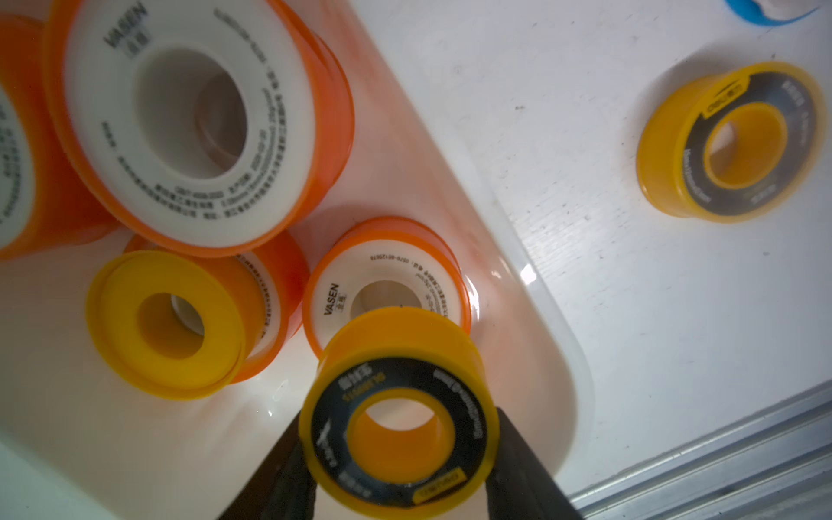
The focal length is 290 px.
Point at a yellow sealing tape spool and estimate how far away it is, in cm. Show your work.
Position in the image: (400, 352)
Edge pixels: (302, 443), (487, 388)
Apparent size = √((487 − 302)² + (443 − 388)²) = 193 px
Actual size ≈ 5.1 cm
Distance from the camera = focal length × actual size / apparent size = 290 × 5.1 / 193 = 7.7 cm
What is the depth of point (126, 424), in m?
0.115
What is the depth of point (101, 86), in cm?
7.7
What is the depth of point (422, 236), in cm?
11.9
